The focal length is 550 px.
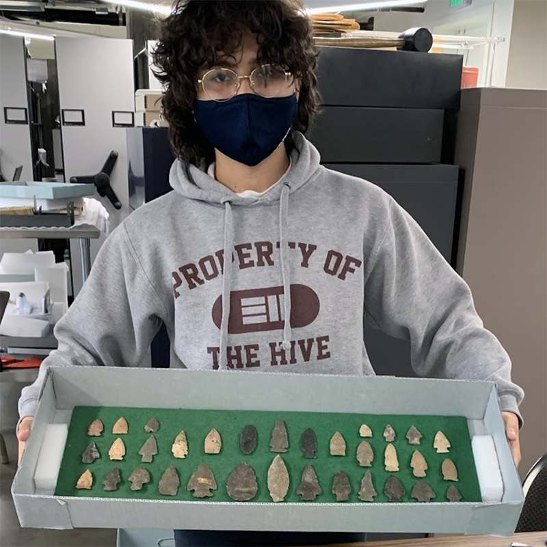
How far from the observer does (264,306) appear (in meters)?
0.98

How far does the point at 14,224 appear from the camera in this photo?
2410 mm

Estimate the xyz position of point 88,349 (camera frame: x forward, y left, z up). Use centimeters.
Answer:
(99, 34, -14)

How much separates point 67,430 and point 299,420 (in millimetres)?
338

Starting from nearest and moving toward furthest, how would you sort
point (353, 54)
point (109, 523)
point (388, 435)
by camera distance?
point (109, 523) → point (388, 435) → point (353, 54)

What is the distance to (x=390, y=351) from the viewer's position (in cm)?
182

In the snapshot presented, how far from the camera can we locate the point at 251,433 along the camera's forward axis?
0.79 m

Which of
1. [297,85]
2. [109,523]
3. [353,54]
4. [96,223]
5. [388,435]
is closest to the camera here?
[109,523]

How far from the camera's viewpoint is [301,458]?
2.53 feet

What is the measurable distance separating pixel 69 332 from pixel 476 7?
5861 mm

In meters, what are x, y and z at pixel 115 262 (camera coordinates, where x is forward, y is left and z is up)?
(1.00, 0.29, 0.02)

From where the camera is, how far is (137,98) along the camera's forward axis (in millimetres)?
3242

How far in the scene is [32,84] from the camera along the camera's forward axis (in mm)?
4949

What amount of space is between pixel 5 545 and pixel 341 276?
1989 millimetres

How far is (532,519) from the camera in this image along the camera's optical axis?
120 centimetres

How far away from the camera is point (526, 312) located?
1838 mm

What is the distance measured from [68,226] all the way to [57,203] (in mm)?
146

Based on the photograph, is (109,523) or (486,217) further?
(486,217)

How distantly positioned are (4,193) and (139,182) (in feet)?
3.48

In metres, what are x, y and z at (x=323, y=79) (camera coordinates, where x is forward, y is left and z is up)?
(1.58, -0.14, 0.56)

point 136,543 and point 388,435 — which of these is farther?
point 136,543

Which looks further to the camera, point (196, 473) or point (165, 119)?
point (165, 119)

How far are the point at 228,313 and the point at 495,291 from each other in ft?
3.85
